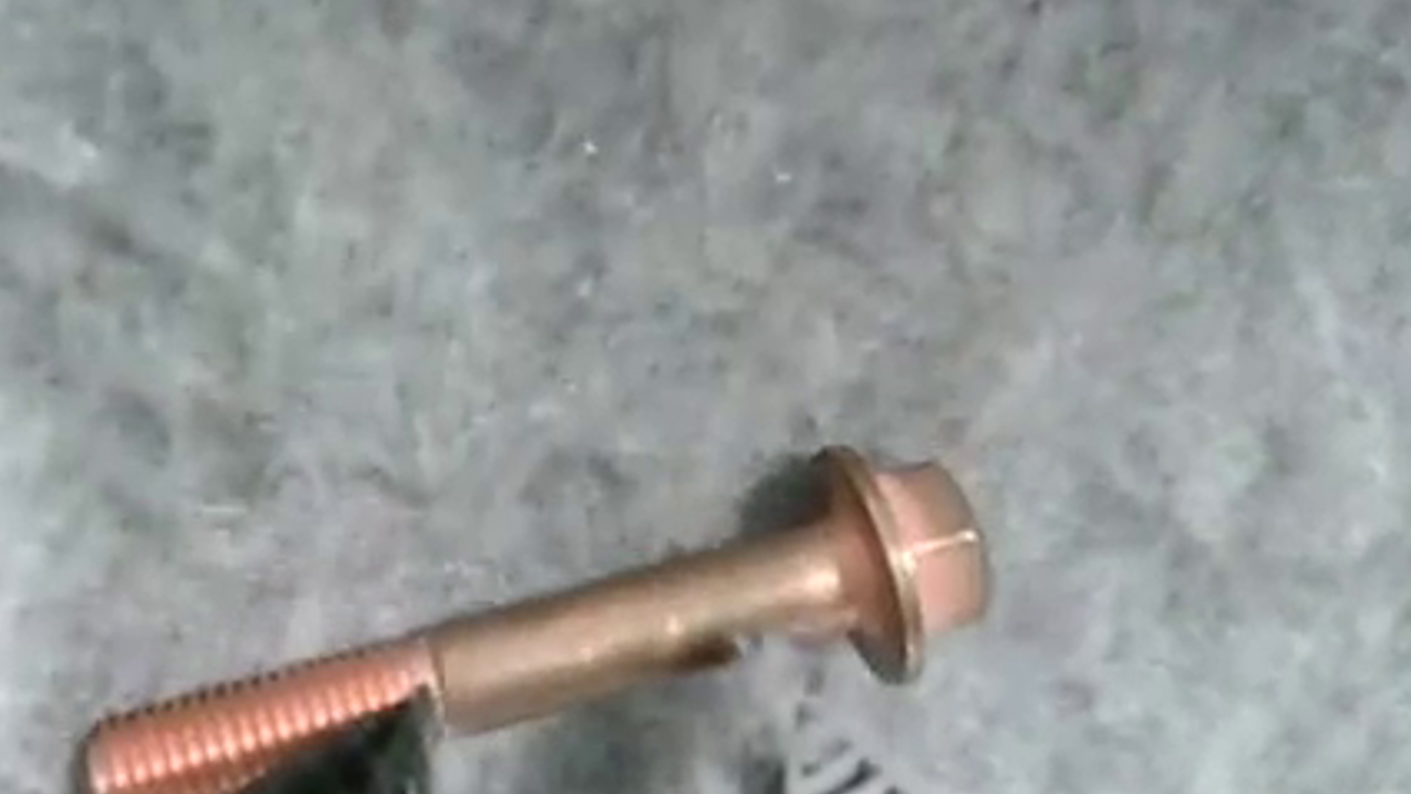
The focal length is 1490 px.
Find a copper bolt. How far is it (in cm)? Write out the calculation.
Position in the image: (884, 569)
Edges: (182, 694), (981, 543)
Span in the image = √((981 - 182)² + (694 - 543)²) = 813 px
True span ≈ 6.5 cm
Depth = focal length · true span / span in the image = 1490 · 6.5 / 813 = 11.9 cm
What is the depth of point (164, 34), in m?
0.097
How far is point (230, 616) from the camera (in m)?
0.115
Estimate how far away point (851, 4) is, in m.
0.110
